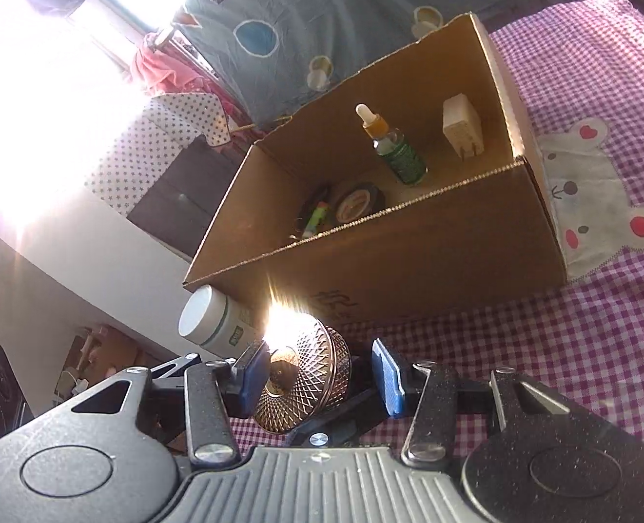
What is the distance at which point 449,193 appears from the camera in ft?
0.50

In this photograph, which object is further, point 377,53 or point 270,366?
point 377,53

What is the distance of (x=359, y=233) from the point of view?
7.54 inches

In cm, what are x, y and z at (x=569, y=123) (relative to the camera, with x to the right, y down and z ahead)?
(21.5, -12.0, 24.7)

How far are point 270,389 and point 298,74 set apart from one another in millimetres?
1694

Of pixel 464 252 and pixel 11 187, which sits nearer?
pixel 464 252

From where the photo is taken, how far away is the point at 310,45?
4.636 feet

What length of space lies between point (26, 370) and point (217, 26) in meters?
1.70

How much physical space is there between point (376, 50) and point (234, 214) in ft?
4.46

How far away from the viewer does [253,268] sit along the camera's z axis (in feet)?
0.83

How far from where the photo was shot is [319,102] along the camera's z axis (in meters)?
0.36

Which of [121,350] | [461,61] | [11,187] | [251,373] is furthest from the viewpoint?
[121,350]

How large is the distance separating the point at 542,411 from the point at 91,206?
108.3 cm

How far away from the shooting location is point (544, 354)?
0.587ft

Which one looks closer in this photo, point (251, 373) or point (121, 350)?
point (251, 373)

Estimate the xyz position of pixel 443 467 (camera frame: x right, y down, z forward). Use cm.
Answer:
(2.2, 3.6, 5.4)

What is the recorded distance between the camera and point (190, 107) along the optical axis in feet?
4.14

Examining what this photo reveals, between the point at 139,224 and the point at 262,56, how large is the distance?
997 mm

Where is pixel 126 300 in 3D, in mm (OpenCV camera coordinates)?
(-540, 108, 906)

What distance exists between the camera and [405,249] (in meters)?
0.20

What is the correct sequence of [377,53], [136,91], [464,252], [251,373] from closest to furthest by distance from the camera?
1. [251,373]
2. [464,252]
3. [377,53]
4. [136,91]

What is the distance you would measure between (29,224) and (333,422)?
977 mm

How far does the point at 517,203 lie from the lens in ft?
0.48
